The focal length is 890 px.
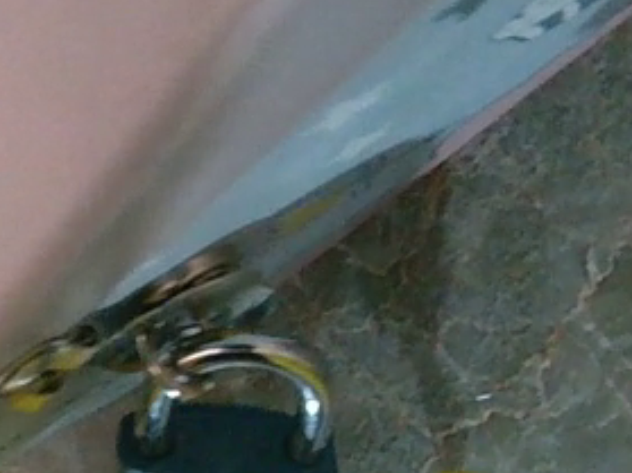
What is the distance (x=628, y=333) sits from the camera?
0.107 metres

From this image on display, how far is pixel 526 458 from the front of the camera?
0.122 metres

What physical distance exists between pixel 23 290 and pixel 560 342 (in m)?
0.073

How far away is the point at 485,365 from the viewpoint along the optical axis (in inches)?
4.78

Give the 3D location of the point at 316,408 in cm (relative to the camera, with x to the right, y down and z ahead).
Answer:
(0.0, 2.0, 10.5)

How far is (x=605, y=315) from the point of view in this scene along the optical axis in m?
0.108

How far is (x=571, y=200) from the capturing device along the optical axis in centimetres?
10.7

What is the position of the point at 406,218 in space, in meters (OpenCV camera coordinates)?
(0.012, -0.003, 0.122)

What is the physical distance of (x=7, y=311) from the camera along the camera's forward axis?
64 mm

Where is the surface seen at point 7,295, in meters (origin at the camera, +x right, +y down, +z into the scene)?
(-0.022, 0.004, 0.063)

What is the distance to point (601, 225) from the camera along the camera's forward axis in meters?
0.105

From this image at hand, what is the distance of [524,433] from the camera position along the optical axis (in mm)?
121

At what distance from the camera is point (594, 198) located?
10.5 centimetres
